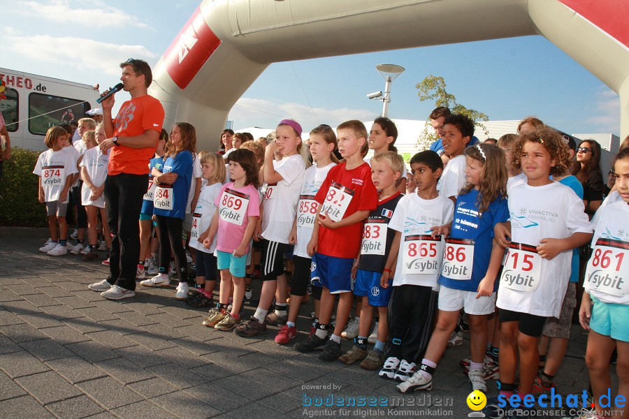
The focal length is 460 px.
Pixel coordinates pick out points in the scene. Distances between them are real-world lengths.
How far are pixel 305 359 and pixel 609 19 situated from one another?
11.8ft

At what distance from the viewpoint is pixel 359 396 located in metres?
2.80

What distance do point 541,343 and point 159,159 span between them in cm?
437

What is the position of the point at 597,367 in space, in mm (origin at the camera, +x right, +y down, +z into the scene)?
(1556, 869, 2502)

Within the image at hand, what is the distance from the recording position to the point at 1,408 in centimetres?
221

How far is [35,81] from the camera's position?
994cm

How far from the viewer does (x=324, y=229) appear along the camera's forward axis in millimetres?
3660

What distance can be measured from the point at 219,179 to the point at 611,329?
12.0 ft

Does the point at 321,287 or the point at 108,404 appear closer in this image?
the point at 108,404

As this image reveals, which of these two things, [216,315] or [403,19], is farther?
[403,19]

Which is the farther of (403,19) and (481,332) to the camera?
(403,19)

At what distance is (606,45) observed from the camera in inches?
147

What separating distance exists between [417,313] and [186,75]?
5297mm

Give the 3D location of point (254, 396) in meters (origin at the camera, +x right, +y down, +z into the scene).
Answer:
(-0.35, 1.08, 2.62)

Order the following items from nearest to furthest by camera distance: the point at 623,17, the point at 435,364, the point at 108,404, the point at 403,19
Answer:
the point at 108,404 < the point at 435,364 < the point at 623,17 < the point at 403,19

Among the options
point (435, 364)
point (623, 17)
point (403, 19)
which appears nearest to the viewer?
point (435, 364)

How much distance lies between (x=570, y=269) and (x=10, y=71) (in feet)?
36.0

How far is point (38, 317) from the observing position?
352cm

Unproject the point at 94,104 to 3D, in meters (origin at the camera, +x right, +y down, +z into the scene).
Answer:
(-5.32, -2.54, 10.98)

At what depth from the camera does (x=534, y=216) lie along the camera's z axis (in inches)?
106

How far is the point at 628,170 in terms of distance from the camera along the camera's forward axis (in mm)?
2475

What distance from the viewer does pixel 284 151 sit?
4078 mm

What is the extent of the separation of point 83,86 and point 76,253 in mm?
6169
